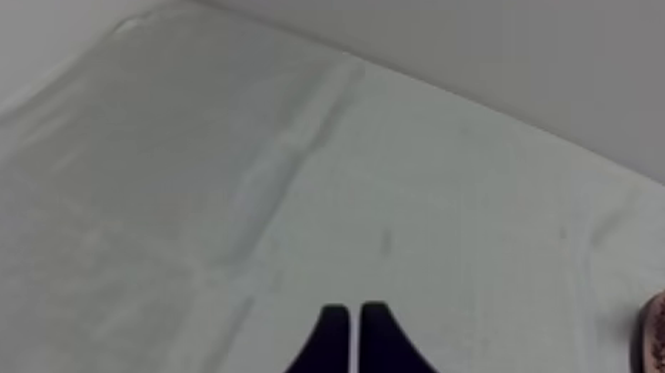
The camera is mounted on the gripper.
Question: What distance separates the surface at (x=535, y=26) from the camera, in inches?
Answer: The surface at (x=535, y=26) has a depth from the camera of 22 in.

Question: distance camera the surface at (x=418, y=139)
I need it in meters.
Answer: The range from the camera to the surface at (x=418, y=139) is 0.53 m.

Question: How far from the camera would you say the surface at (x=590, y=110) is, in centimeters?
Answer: Seen from the camera, the surface at (x=590, y=110) lies at a depth of 59 cm.

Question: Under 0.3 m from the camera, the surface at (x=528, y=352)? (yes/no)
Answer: No.

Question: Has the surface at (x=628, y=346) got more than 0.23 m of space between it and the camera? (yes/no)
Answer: Yes.

